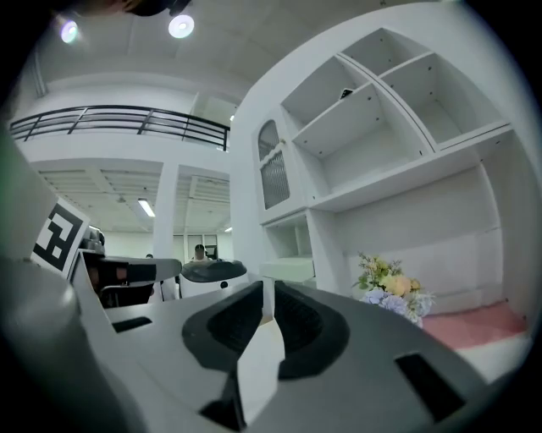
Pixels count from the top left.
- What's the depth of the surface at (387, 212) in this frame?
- ~0.40 metres
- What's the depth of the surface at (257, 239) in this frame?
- ~1.14 metres
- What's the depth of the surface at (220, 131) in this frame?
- ~2.19 metres
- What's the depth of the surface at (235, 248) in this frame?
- ~1.56 metres
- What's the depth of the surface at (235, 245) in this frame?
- ~1.59 metres
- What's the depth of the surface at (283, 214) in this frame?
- ~0.51 metres
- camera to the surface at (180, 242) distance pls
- ~5.19 metres
